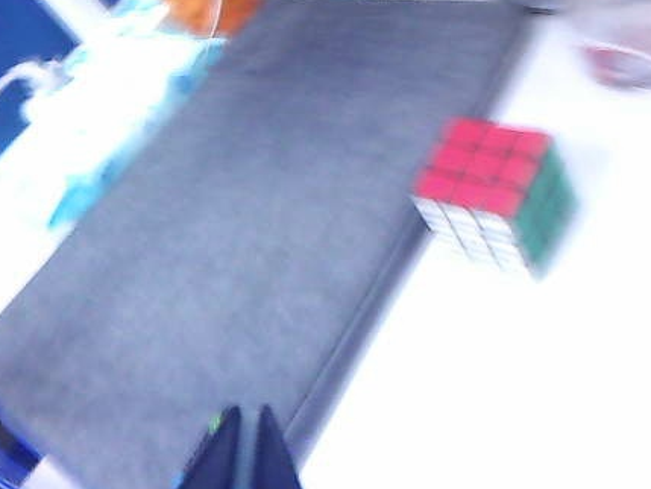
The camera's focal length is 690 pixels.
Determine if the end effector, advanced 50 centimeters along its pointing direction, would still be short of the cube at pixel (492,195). no
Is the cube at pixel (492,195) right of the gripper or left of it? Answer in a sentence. The cube at pixel (492,195) lies to the gripper's right.
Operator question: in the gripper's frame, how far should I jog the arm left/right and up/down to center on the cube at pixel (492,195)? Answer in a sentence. Aligning the claw with the cube at pixel (492,195) in the gripper frame takes 9.4 centimeters to the right and 11.8 centimeters down.
